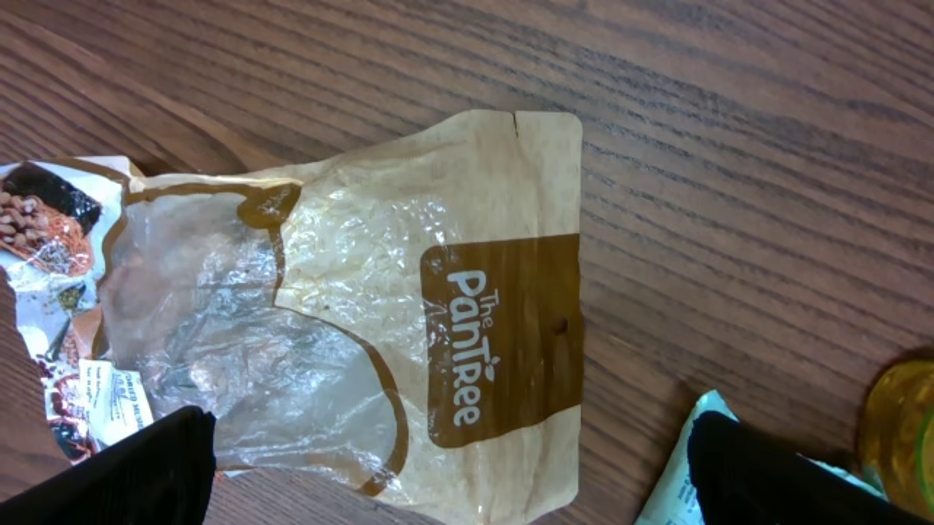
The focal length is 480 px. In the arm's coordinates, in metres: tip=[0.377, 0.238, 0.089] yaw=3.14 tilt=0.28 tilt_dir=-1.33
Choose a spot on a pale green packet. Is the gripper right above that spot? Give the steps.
Pale green packet: pixel (673, 486)
Going straight down, the gripper lands at: (476, 336)
Error right in the picture ≈ 0.071 m
Error up in the picture ≈ -0.057 m
Picture right, in the arm's axes = (cos(yaw), sin(yaw)) = (cos(3.14), sin(3.14)) = (-1.000, 0.002)
Picture up, in the arm's axes = (-sin(yaw), cos(yaw)) = (-0.002, -1.000)
Move = error right × picture right + error up × picture up = 0.071 × (-1.000, 0.002) + (-0.057) × (-0.002, -1.000) = (-0.071, 0.057) m
Goal = tip + move = (0.377, 0.238) + (-0.071, 0.057) = (0.306, 0.295) m
Distance to move = √((-0.071)² + 0.057²) = 0.091 m
Lined up (within 0.02 m)? 0.091 ≥ 0.02, so no
